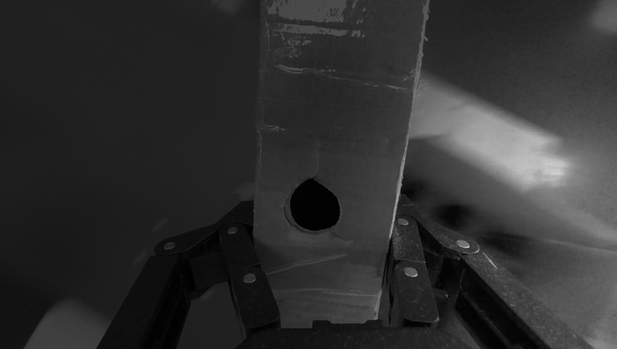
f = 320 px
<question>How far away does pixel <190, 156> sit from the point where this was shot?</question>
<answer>525 millimeters</answer>
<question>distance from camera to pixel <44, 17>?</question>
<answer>530 millimeters</answer>
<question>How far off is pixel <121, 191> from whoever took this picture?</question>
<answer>524 millimeters</answer>
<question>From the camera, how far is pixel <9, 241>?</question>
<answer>522 millimeters</answer>
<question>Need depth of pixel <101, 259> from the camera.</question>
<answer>520 millimeters</answer>
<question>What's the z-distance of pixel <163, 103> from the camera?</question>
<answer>529 millimeters</answer>
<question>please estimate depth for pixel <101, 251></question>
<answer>521 millimeters</answer>
